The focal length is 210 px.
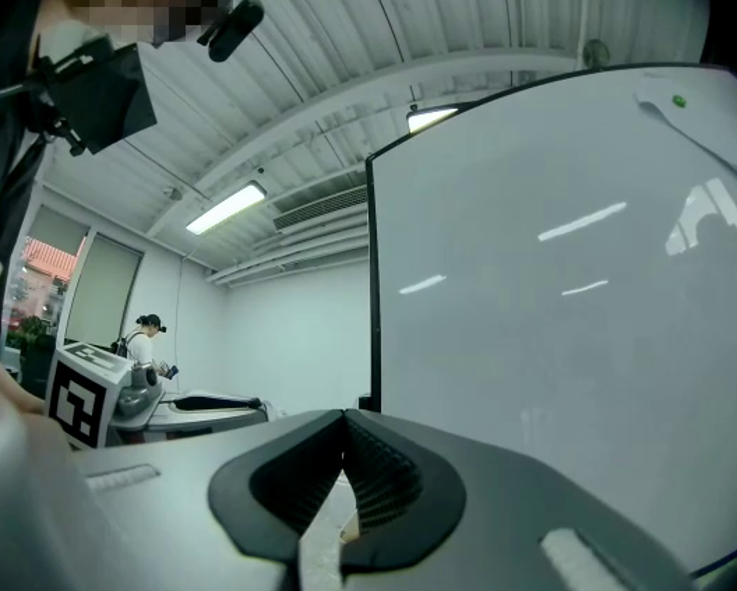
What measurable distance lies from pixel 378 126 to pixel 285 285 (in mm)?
2374

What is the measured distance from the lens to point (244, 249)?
9.325ft

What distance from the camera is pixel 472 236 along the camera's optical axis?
1.010ft

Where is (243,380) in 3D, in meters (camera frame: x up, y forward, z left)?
(-1.334, 2.813, 1.945)

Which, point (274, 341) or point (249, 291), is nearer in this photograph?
point (274, 341)

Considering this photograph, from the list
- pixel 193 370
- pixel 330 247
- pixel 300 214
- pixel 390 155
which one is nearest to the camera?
pixel 390 155

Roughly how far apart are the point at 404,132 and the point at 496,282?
1659mm

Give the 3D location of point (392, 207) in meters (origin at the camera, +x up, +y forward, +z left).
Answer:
(0.176, 0.411, -0.051)

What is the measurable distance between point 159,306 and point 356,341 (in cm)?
314.6

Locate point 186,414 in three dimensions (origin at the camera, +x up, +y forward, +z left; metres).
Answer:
(-0.102, 0.128, 0.156)

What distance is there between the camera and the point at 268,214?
2.233 metres

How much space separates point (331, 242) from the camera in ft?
7.612

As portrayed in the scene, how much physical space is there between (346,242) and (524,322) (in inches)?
86.72

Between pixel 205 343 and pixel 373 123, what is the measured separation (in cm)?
395.0

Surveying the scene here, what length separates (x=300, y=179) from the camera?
1.805 metres

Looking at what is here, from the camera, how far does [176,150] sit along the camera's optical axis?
4.042 feet

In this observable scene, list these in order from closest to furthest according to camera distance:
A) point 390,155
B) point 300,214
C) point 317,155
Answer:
point 390,155
point 317,155
point 300,214

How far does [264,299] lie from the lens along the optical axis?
305.7 centimetres

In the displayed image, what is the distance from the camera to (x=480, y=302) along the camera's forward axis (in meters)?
0.278

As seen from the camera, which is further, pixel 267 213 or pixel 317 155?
pixel 267 213

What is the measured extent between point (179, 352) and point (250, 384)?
1.371 metres

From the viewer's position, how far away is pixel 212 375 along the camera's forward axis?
9.896ft
